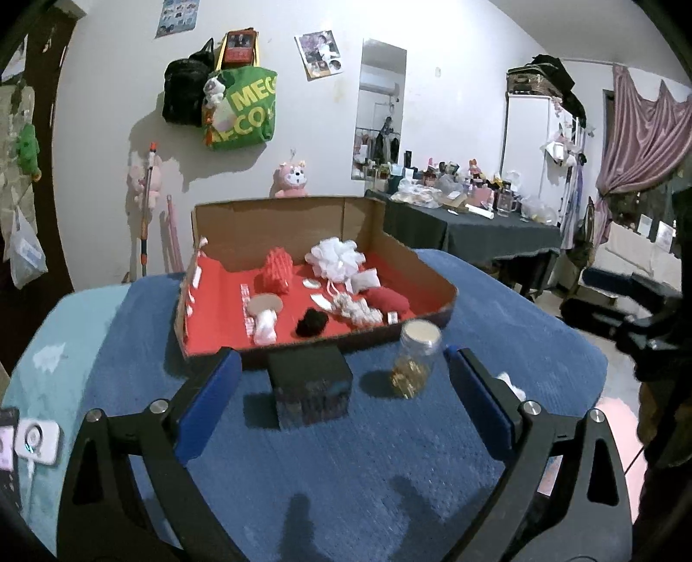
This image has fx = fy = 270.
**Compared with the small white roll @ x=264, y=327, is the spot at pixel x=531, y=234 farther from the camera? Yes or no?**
Yes

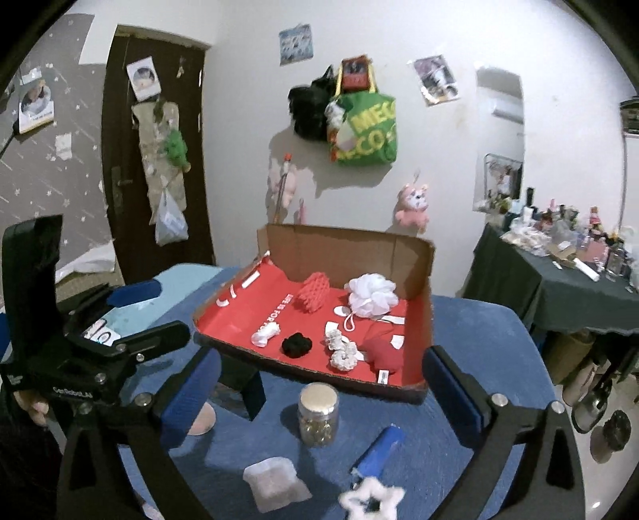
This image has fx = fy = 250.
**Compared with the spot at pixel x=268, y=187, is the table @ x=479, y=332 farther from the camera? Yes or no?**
No

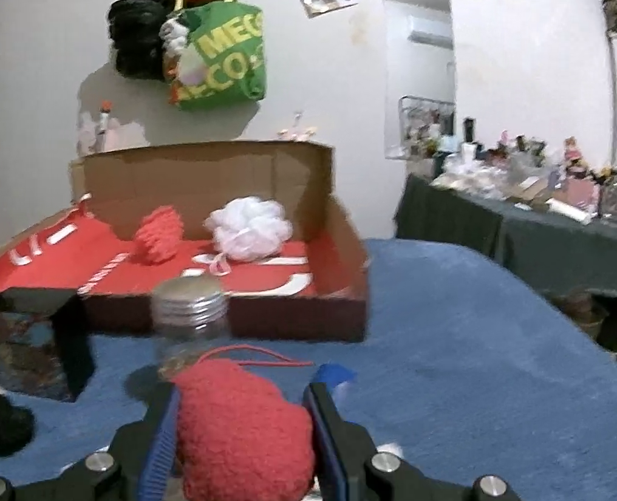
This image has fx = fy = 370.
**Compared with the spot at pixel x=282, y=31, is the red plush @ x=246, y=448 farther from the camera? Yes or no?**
No

